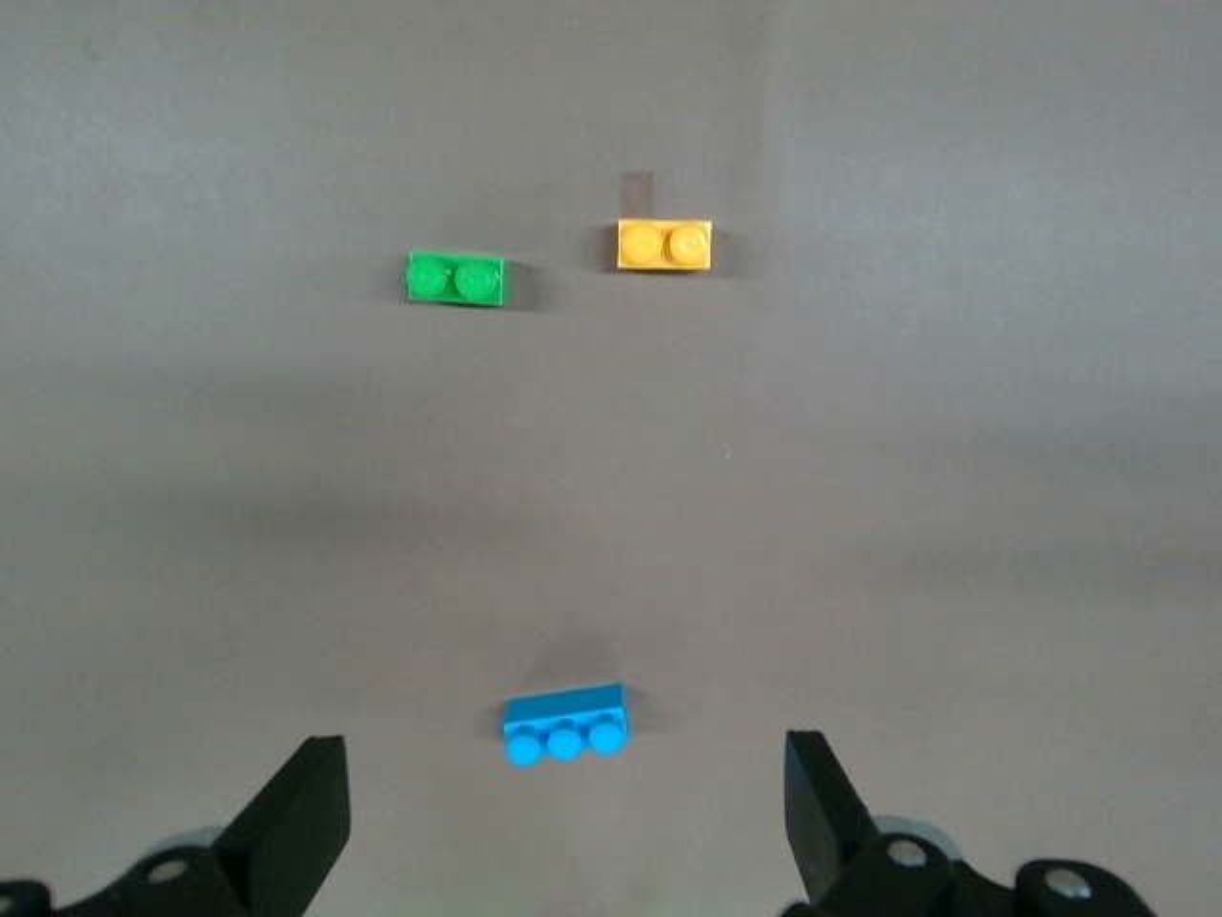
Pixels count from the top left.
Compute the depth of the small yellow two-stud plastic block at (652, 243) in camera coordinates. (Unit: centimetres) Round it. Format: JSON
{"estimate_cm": 48}
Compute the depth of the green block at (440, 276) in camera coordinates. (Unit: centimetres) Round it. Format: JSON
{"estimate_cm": 48}
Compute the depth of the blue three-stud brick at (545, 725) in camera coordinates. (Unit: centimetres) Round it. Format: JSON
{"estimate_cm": 57}
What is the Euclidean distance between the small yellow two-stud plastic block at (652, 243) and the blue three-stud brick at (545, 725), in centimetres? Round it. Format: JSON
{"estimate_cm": 36}
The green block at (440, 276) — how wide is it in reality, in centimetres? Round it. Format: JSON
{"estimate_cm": 3}
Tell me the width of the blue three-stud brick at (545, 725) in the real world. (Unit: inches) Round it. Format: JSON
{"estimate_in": 2}
